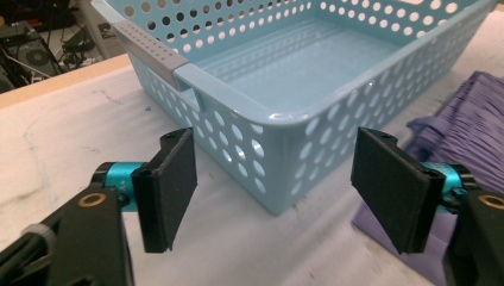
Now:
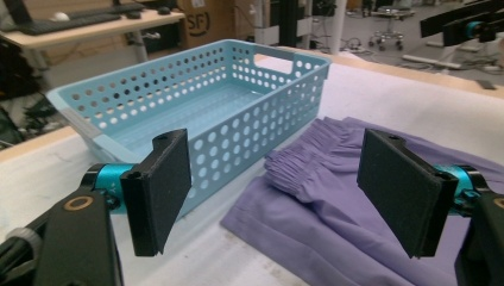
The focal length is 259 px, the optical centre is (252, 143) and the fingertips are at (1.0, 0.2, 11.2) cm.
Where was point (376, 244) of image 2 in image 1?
out of view
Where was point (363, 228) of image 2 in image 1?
out of view
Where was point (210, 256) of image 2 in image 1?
[352, 280]
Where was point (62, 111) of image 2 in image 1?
[117, 25]
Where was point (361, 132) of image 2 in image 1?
out of view
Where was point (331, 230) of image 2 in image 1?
out of view
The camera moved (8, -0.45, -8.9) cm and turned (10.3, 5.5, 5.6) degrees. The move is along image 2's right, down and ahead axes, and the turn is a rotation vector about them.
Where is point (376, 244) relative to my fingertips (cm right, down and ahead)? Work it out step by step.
Match in image 1: out of view, so can't triangulate
Estimated depth ≈ 18.2 cm
Right of the camera = (x - centre x) × depth / focal length = (376 - 252) × 18.2 / 259 = 8.7 cm
Down from the camera = (y - centre y) × depth / focal length = (244 - 143) × 18.2 / 259 = 7.1 cm
Offset = (right, down, depth) - fingertips = (8.7, 7.1, 18.2) - (1.0, 0.2, 11.2) = (7.7, 6.9, 7.0) cm
Between the fingers? no
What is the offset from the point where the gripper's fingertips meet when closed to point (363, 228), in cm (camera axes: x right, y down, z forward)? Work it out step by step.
Match in image 1: out of view, so can't triangulate
Estimated depth ≈ 19.4 cm
Right of the camera = (x - centre x) × depth / focal length = (363 - 252) × 19.4 / 259 = 8.3 cm
Down from the camera = (y - centre y) × depth / focal length = (228 - 143) × 19.4 / 259 = 6.4 cm
Offset = (right, down, depth) - fingertips = (8.3, 6.4, 19.4) - (1.0, 0.2, 11.2) = (7.3, 6.2, 8.2) cm
Between the fingers? no
